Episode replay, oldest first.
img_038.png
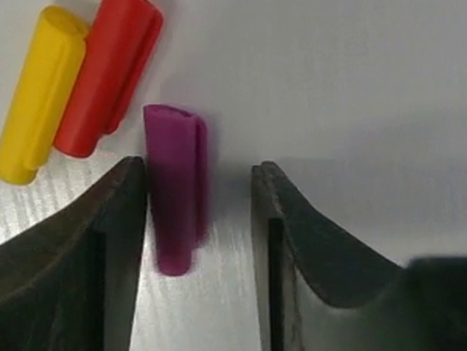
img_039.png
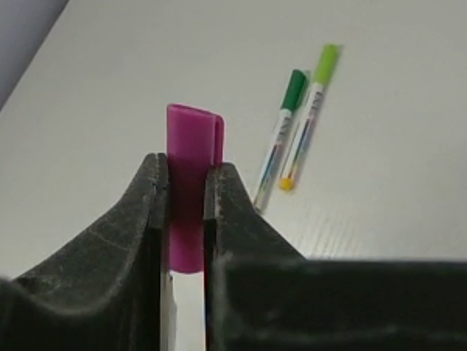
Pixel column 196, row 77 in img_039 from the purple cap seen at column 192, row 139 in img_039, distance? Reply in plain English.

It's about 49.5 centimetres.

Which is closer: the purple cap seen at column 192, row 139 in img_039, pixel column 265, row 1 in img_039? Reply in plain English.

The purple cap seen at column 192, row 139 in img_039 is closest.

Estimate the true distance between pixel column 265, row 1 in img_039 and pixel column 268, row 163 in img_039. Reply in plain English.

20.7 centimetres

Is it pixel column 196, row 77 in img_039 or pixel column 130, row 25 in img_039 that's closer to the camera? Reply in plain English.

The nearer one is pixel column 196, row 77 in img_039.

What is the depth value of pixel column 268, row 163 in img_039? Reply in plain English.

Roughly 51.1 centimetres.

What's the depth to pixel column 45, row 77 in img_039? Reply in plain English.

I'd estimate 79.8 centimetres.

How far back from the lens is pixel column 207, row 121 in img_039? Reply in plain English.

Roughly 14.2 centimetres.

